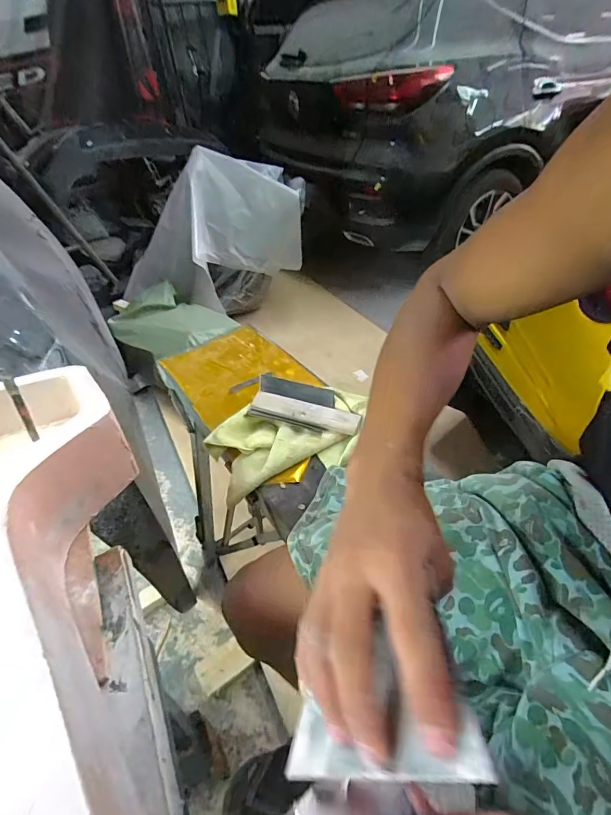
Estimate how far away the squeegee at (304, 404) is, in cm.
73.7
